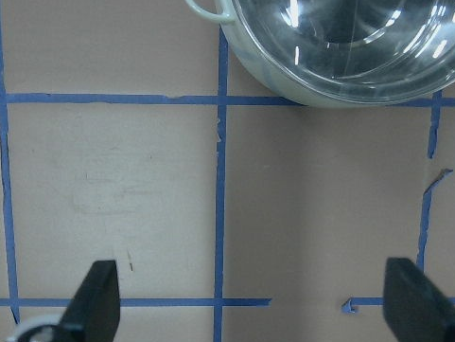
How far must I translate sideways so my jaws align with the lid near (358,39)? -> right 118 millimeters
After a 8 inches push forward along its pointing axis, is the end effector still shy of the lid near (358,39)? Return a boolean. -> true
